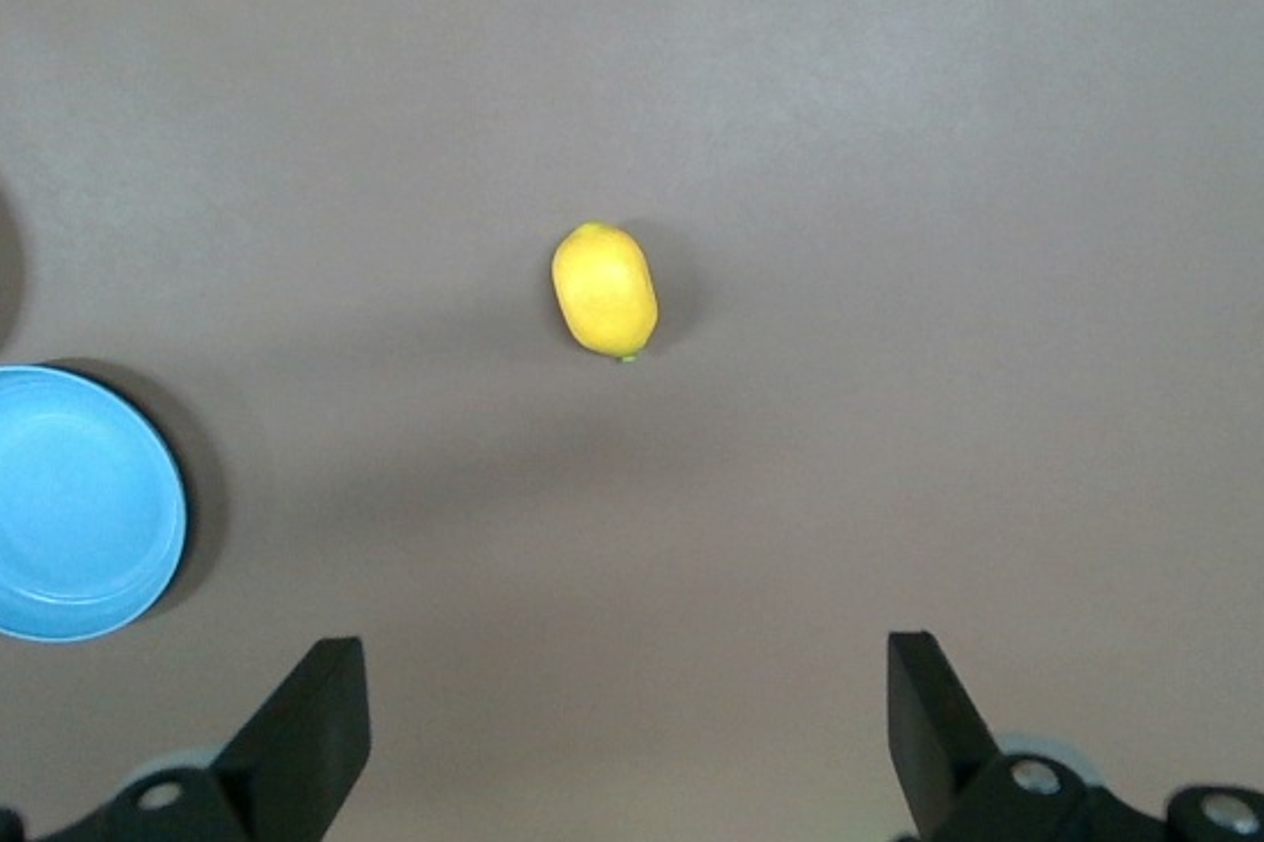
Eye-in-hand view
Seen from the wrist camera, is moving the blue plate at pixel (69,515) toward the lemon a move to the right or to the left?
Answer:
Right
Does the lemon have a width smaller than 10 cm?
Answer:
Yep
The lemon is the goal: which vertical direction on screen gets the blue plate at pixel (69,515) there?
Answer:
Up
